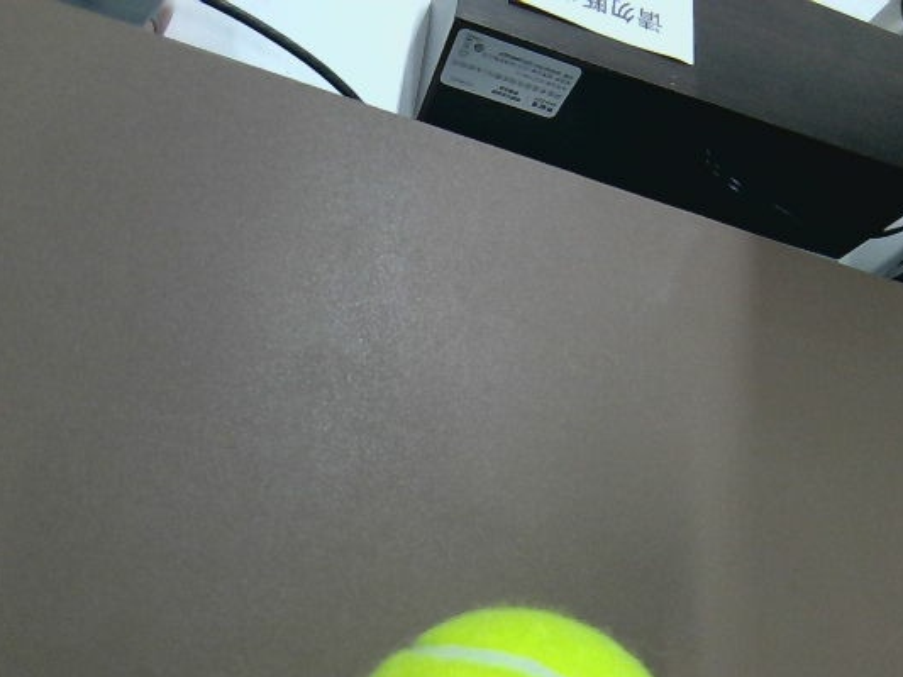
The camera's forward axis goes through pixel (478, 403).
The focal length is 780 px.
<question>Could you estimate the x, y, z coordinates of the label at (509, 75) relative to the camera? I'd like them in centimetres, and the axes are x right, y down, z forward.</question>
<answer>(1.2, -13.0, 31.0)</answer>
